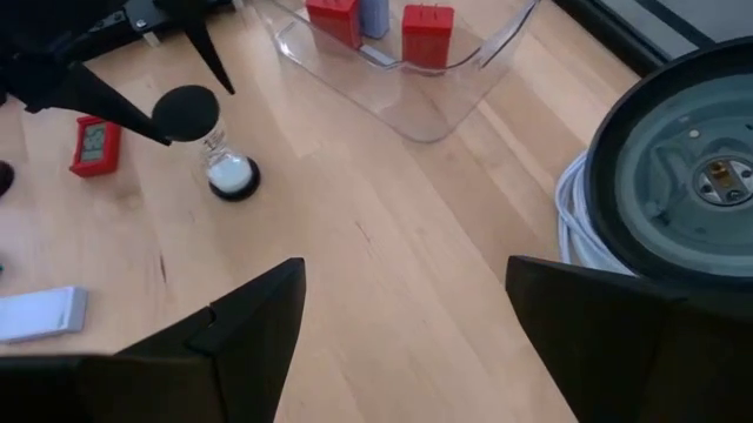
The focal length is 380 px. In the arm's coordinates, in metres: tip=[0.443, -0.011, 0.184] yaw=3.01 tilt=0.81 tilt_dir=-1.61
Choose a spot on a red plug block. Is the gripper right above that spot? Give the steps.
Red plug block: at (427, 19)
Spot straight below the gripper: (414, 348)
Gap right in the picture: about 0.024 m
Gap up in the picture: about 0.275 m
Picture right, in the arm's axes = (cos(yaw), sin(yaw)) = (cos(3.01), sin(3.01)) = (-0.991, 0.131)
Picture up, in the arm's axes = (-sin(yaw), cos(yaw)) = (-0.131, -0.991)
Move = gap right * picture right + gap up * picture up = 0.024 * (-0.991, 0.131) + 0.275 * (-0.131, -0.991) = (-0.060, -0.269) m
New position = tip + move = (0.443, -0.011) + (-0.060, -0.269) = (0.383, -0.280) m
Length of the move = sqrt((-0.060)^2 + (-0.269)^2) = 0.276 m
Lined up (within 0.02 m)? 0.276 >= 0.02, so no
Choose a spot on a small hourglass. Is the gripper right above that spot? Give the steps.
Small hourglass: at (186, 109)
Spot straight below the gripper: (414, 348)
Gap right in the picture: about -0.152 m
Gap up in the picture: about 0.148 m
Picture right, in the arm's axes = (cos(yaw), sin(yaw)) = (cos(3.01), sin(3.01)) = (-0.991, 0.131)
Picture up, in the arm's axes = (-sin(yaw), cos(yaw)) = (-0.131, -0.991)
Move = gap right * picture right + gap up * picture up = -0.152 * (-0.991, 0.131) + 0.148 * (-0.131, -0.991) = (0.131, -0.167) m
New position = tip + move = (0.443, -0.011) + (0.131, -0.167) = (0.574, -0.178) m
Length of the move = sqrt(0.131^2 + (-0.167)^2) = 0.212 m
Lined up (within 0.02 m)? 0.212 >= 0.02, so no
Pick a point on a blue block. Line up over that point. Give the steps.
Blue block: at (378, 17)
Spot straight below the gripper: (414, 348)
Gap right in the picture: about -0.023 m
Gap up in the picture: about 0.319 m
Picture right, in the arm's axes = (cos(yaw), sin(yaw)) = (cos(3.01), sin(3.01)) = (-0.991, 0.131)
Picture up, in the arm's axes = (-sin(yaw), cos(yaw)) = (-0.131, -0.991)
Move = gap right * picture right + gap up * picture up = -0.023 * (-0.991, 0.131) + 0.319 * (-0.131, -0.991) = (-0.019, -0.319) m
New position = tip + move = (0.443, -0.011) + (-0.019, -0.319) = (0.424, -0.330) m
Length of the move = sqrt((-0.019)^2 + (-0.319)^2) = 0.320 m
Lined up to begin with (within 0.02 m)? 0.320 >= 0.02, so no
